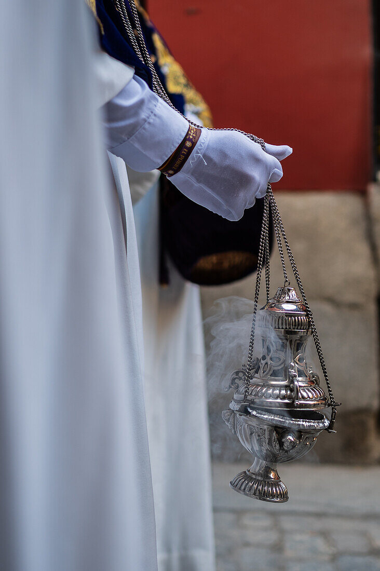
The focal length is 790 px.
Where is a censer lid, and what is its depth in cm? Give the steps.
Pixel: (284, 312)
Edges: (259, 311), (306, 312)
Size in the image = sqrt((306 - 259)**2 + (312 - 311)**2) = 47 px
True size ~ 5.4 cm
Depth = focal length * true size / size in the image = 790 * 5.4 / 47 = 90.8 cm
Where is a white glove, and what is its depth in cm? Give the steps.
Pixel: (210, 160)
Edges: (106, 110), (265, 189)
Size in the image = sqrt((265 - 106)**2 + (189 - 110)**2) = 178 px
True size ~ 19.6 cm
Depth = focal length * true size / size in the image = 790 * 19.6 / 178 = 87.0 cm
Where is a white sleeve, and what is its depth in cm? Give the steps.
Pixel: (142, 126)
Edges: (123, 89), (160, 164)
Size in the image = sqrt((160 - 123)**2 + (164 - 89)**2) = 84 px
True size ~ 9.0 cm
Depth = focal length * true size / size in the image = 790 * 9.0 / 84 = 84.6 cm
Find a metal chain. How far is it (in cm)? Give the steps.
Pixel: (307, 308)
Edges: (271, 189), (331, 431)
Size in the image = sqrt((331 - 271)**2 + (431 - 189)**2) = 249 px
True size ~ 29.5 cm
Depth = focal length * true size / size in the image = 790 * 29.5 / 249 = 93.6 cm
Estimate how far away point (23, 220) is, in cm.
71.4
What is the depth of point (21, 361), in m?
0.709
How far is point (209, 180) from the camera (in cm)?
87.9
